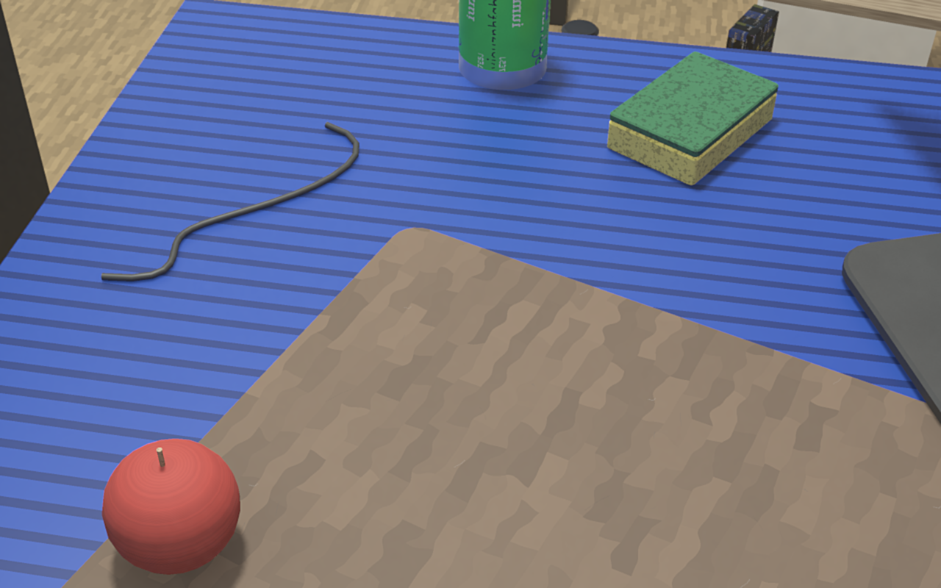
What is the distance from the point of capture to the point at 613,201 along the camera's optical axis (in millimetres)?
817

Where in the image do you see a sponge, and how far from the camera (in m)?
(692, 117), 0.840 m

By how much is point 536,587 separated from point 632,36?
86.73 inches

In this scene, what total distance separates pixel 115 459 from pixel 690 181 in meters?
0.404

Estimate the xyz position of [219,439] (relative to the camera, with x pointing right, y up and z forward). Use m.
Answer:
(-0.130, -0.076, 0.656)

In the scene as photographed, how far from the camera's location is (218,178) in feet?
2.727

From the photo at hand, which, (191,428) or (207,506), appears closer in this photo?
(207,506)

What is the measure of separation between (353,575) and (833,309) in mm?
329

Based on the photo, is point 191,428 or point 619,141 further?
point 619,141

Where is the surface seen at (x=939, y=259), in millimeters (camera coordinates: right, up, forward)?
(280, 21, 757)

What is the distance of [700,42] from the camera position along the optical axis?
2.646 metres

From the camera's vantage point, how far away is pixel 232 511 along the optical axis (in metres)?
0.577

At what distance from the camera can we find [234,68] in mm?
934

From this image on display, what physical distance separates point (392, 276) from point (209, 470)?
0.706 feet

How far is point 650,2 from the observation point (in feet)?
9.096

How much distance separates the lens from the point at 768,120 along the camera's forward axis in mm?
885

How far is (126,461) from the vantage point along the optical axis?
0.576 metres
